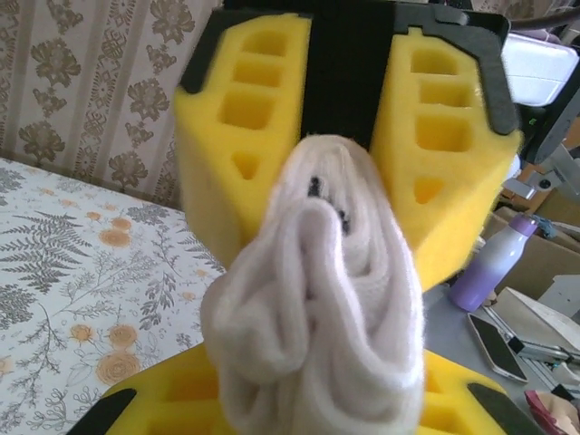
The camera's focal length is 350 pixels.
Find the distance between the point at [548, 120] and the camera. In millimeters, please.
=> From the viewpoint of this photo, the point at [548, 120] is 362 millimeters away.
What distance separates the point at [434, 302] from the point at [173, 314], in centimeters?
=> Measured in 3D, the distance from the point at [434, 302] to the point at [173, 314] is 57.6 centimeters.
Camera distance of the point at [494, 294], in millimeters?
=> Relative to the camera, the point at [494, 294] sits at a depth of 895 millimeters.
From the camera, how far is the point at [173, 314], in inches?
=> Along the camera's viewing axis, the point at [173, 314] is 16.9 inches out.
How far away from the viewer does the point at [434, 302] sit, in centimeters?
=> The camera is separated from the point at [434, 302] by 77.3 centimeters.
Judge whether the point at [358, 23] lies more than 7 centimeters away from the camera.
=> Yes.
